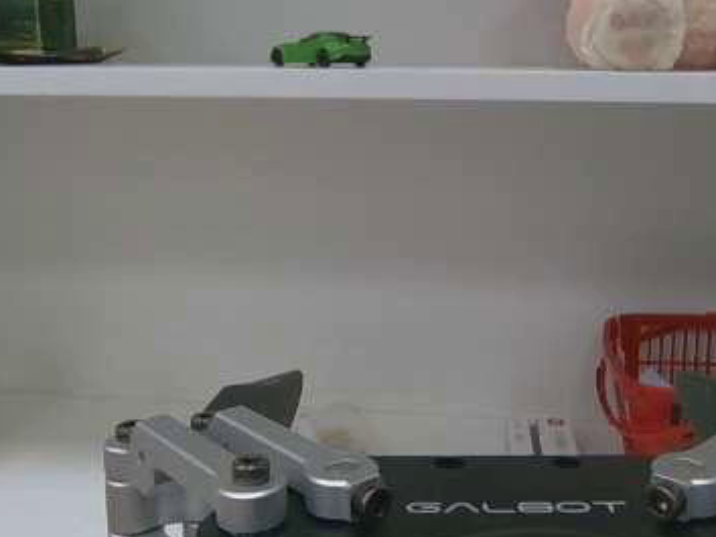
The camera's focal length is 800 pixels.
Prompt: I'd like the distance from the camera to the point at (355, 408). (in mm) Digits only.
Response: 819

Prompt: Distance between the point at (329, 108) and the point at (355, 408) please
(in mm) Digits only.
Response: 299

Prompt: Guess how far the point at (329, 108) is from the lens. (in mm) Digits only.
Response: 747

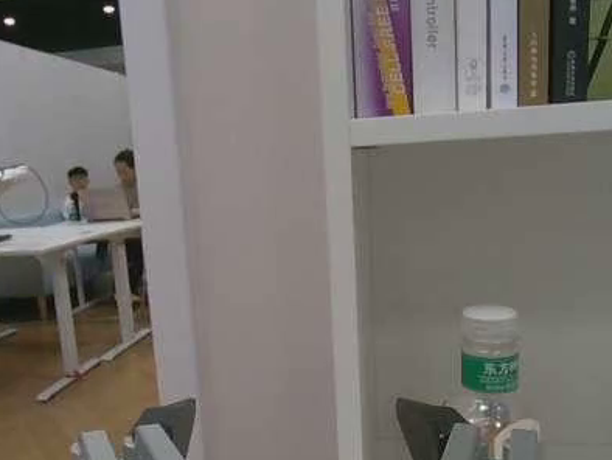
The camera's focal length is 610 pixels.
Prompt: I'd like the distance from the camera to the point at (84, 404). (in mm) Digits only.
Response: 2726

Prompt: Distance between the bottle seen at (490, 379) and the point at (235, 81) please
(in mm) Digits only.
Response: 413

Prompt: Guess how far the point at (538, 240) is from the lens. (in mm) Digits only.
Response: 640

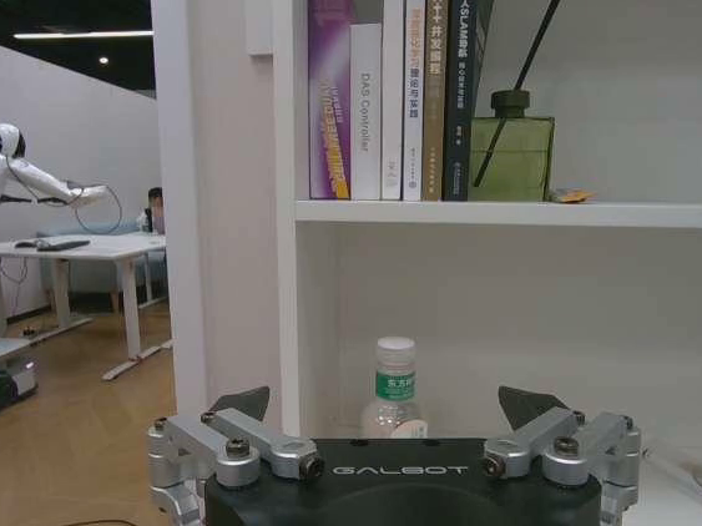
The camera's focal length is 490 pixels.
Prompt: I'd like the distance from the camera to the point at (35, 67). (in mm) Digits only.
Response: 4050

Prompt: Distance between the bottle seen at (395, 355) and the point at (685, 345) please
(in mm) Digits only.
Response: 446

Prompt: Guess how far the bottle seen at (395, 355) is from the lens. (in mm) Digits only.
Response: 487

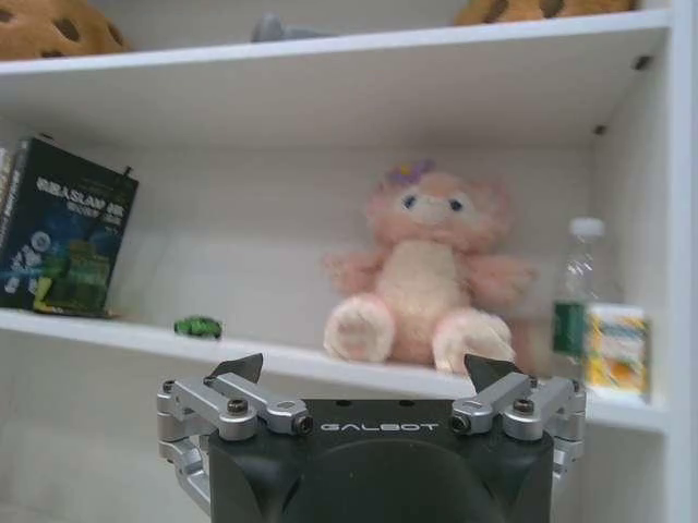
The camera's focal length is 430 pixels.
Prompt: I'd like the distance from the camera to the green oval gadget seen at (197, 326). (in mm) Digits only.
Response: 502

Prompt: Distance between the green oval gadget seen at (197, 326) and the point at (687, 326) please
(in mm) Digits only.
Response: 473

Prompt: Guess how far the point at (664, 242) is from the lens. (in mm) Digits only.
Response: 355

